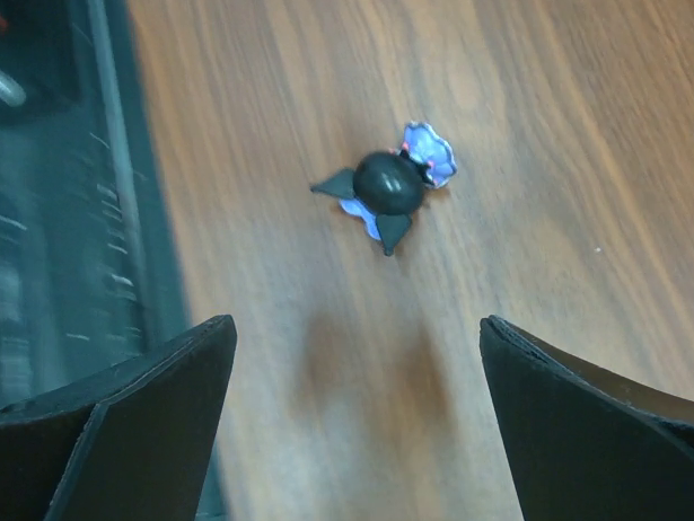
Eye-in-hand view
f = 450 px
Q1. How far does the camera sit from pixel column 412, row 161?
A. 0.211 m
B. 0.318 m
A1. A.

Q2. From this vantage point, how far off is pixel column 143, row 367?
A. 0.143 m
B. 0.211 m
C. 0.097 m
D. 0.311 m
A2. C.

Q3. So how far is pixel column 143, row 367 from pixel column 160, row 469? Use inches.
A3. 0.9 in

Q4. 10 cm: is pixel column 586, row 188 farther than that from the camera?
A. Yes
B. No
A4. A.

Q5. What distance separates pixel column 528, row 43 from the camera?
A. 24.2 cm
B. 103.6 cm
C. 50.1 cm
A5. A.

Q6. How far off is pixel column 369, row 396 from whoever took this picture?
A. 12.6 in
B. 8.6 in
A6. B.

